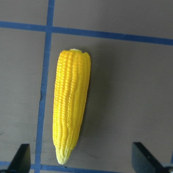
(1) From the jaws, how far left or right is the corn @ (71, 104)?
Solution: left: 0.2 inches
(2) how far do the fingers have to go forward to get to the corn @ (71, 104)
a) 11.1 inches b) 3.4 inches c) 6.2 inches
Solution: b) 3.4 inches
